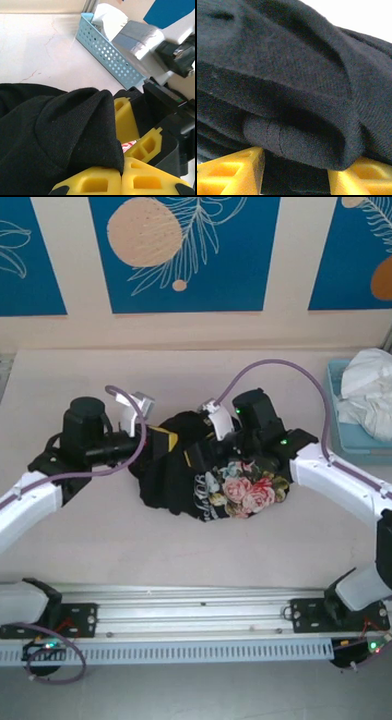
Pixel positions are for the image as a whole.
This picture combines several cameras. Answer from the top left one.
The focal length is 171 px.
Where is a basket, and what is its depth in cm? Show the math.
Position in the image: (106, 52)
Opposite edges: (80, 21), (135, 85)
Apparent span = sqrt((135 - 80)**2 + (85 - 21)**2) = 84 px
True span ~ 27.0 cm
Depth = focal length * true span / apparent span = 171 * 27.0 / 84 = 55.0 cm
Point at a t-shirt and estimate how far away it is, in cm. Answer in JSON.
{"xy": [67, 129], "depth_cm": 8.0}
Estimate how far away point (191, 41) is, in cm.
10.6
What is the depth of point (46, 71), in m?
0.427
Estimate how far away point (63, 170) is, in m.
0.079
